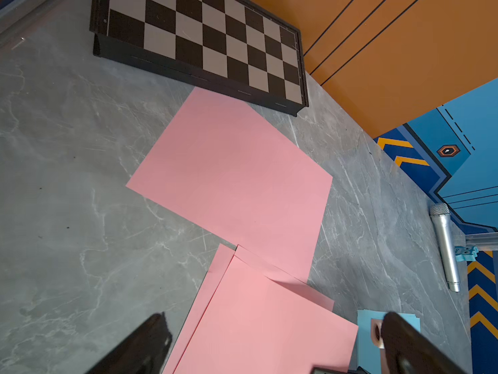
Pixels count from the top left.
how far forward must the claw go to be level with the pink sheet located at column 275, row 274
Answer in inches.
7.8 inches
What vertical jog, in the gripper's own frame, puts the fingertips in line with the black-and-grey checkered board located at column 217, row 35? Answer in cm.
up: 13.8 centimetres
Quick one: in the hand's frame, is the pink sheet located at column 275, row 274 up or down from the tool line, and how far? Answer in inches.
down: 6.7 inches
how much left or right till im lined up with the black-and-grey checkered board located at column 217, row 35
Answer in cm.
left: 8.7 centimetres
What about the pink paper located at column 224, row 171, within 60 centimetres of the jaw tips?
yes
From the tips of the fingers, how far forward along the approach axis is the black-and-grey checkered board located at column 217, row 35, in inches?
13.2 inches
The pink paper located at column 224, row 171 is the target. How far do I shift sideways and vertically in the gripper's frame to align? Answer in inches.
left: 3.1 inches / down: 1.2 inches
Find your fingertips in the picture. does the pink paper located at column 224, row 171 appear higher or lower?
higher
